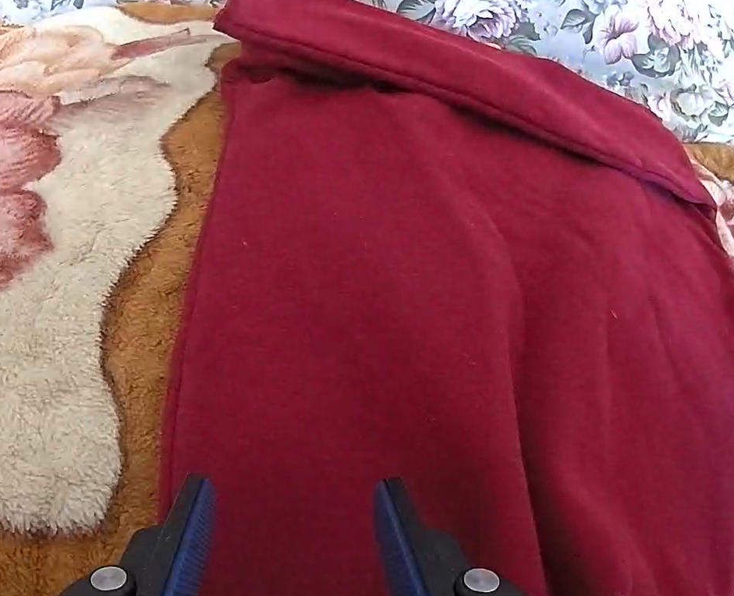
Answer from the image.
depth reading for the surface at x=432, y=569 - 7.8 cm
the surface at x=122, y=516 ↔ the surface at x=31, y=252 distance - 11.4 cm
the surface at x=31, y=252 camera depth - 15.9 cm
